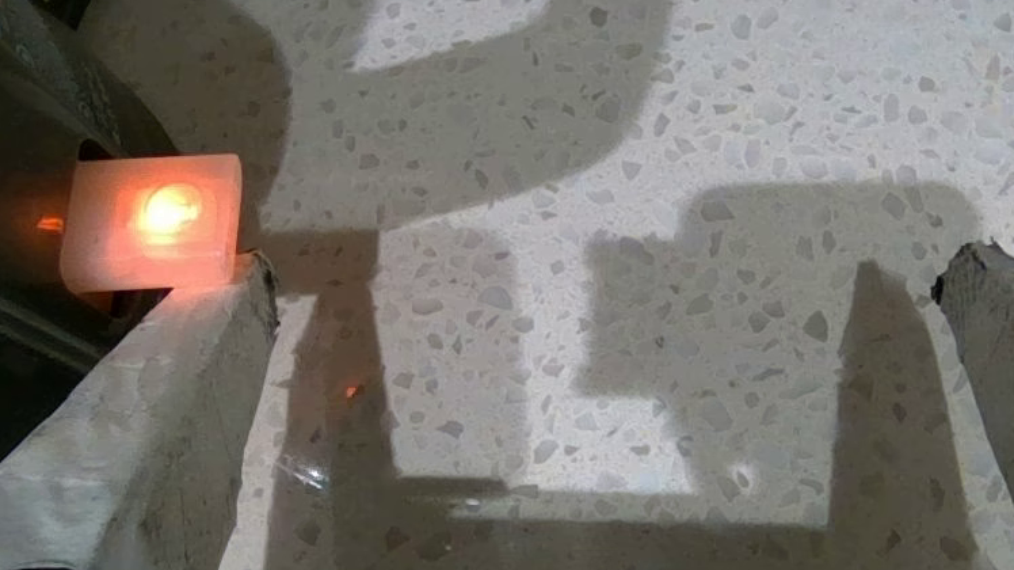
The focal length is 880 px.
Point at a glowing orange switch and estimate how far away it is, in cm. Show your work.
Position in the image: (155, 206)
Opposite edges: (65, 227), (239, 219)
Size in pixels = √((239 − 65)² + (227 − 219)²) = 174 px
Real size ≈ 2.2 cm
Distance from the camera = focal length × real size ÷ size in pixels = 880 × 2.2 ÷ 174 = 11.1 cm
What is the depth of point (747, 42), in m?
0.16
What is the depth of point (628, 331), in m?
0.15
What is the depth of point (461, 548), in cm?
14.1
